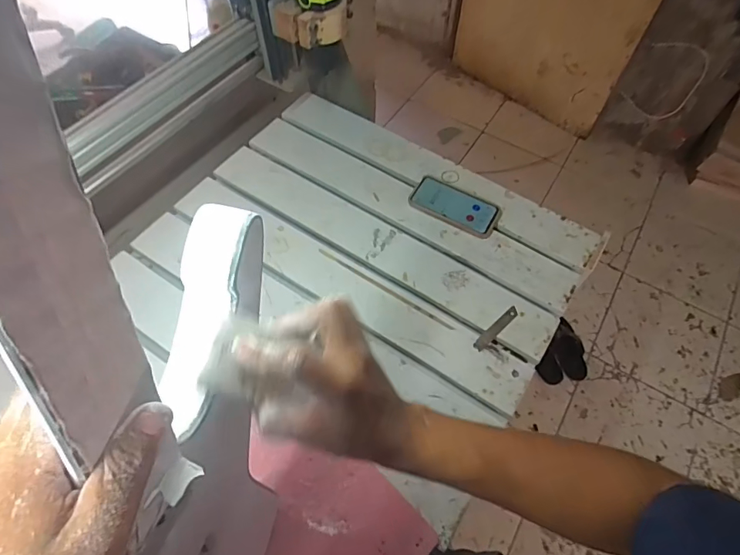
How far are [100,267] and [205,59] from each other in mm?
675

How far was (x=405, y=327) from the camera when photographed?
2.404ft

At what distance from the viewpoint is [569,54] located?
5.863 feet

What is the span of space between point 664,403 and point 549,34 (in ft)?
4.77

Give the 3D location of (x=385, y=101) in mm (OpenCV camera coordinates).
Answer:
(74, -831, 2146)

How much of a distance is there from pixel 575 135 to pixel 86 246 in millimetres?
2141

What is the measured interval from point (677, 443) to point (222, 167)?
154.5 cm

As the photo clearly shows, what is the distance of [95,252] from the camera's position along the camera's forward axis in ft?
0.63

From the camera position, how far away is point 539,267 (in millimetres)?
786

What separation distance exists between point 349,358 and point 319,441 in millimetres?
68

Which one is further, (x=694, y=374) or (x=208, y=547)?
(x=694, y=374)

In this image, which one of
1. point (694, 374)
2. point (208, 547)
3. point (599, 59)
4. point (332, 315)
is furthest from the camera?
point (599, 59)

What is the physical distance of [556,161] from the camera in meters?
2.00

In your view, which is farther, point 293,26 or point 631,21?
point 631,21

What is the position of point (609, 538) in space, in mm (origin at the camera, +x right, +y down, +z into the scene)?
(185, 201, 337)

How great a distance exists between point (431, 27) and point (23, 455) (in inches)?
94.10

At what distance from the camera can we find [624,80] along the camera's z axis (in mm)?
1895

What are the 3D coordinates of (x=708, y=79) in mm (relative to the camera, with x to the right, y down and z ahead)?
(1273, -744, 1663)

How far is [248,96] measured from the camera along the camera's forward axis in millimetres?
1225

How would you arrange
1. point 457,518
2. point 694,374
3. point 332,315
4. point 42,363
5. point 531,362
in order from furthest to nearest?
point 694,374 > point 531,362 > point 457,518 > point 332,315 > point 42,363

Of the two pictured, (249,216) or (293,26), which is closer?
(249,216)

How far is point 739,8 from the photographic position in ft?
4.84

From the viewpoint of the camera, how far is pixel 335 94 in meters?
0.97
